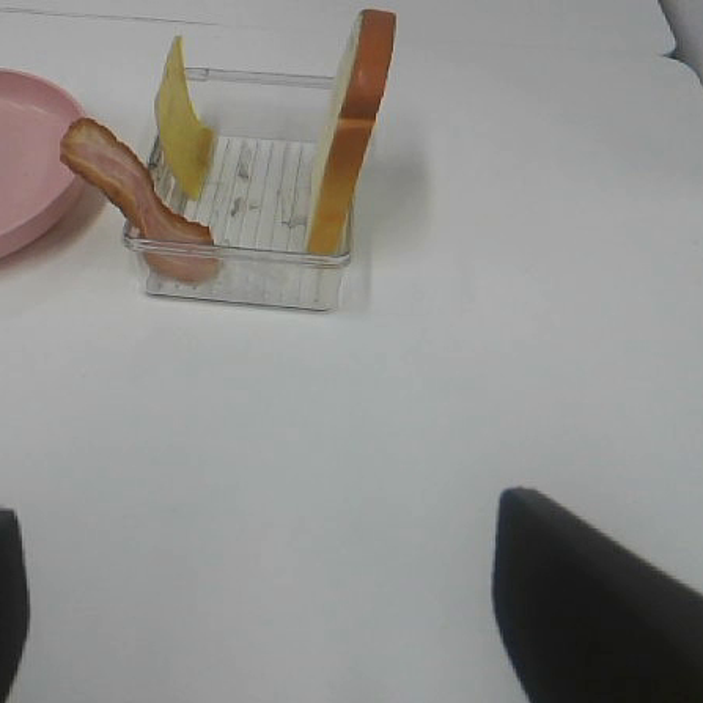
Input: With image x growing to the right, if the target is the bacon located at 93,153 and the gripper is at the slice located at 362,74, is the error (target x minus gripper x) positive or negative?
Output: negative
Input: Filling the blank in 'the slice located at 362,74 is to the ___ of the bacon located at 93,153', which word makes it true, right or left?
Output: right
